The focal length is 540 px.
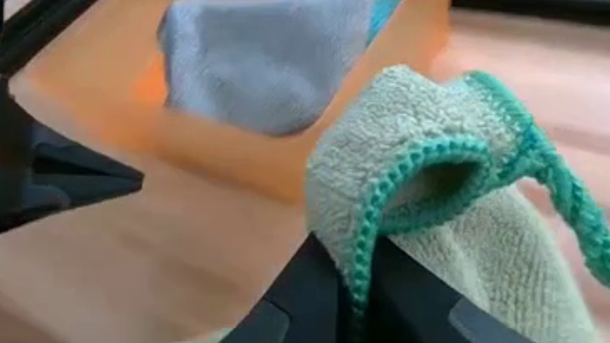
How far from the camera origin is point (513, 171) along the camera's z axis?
0.10 meters

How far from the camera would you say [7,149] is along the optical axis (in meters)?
0.24

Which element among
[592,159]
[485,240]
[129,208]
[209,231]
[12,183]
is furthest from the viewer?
[129,208]

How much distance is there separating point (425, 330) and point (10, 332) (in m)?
0.32

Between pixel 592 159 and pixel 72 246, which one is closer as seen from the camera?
pixel 592 159

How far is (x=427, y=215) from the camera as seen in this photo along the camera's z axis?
10.4cm

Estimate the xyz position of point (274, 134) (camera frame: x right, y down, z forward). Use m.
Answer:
(-0.017, -0.021, 0.313)

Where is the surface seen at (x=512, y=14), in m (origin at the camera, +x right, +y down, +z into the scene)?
(0.141, -0.107, 0.367)

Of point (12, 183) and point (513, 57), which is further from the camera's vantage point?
point (513, 57)

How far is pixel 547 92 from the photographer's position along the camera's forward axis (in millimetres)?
313

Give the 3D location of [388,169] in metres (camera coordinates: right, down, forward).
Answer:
(0.014, 0.000, 0.091)

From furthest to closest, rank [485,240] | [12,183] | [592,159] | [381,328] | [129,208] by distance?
[129,208] → [592,159] → [12,183] → [485,240] → [381,328]

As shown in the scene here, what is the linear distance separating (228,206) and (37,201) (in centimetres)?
11.6

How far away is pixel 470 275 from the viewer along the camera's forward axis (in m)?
0.11

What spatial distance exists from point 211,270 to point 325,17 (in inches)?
6.21

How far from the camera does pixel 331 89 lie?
30.0cm

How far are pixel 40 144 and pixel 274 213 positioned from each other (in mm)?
129

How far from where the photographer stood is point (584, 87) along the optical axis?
30.7cm

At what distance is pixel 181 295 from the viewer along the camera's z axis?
0.30 meters

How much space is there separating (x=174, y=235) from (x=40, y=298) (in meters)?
0.09

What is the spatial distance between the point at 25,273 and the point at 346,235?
1.058 feet

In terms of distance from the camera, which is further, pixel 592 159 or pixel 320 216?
pixel 592 159

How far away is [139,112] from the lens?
0.33 metres
